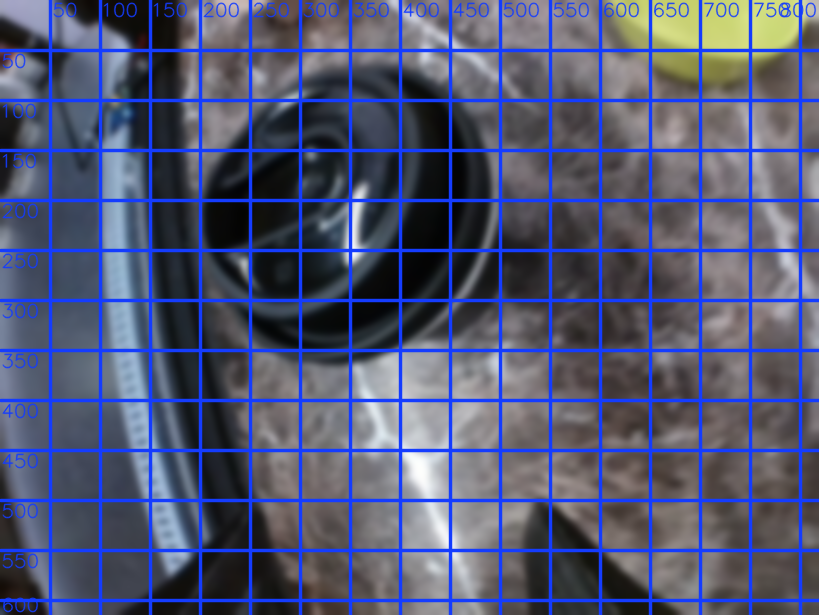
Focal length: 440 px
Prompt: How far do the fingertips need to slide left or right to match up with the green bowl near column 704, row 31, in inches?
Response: right: 6.7 inches

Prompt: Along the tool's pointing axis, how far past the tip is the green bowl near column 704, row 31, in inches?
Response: 6.1 inches

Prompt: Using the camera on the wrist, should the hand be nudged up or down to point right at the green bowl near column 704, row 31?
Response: up

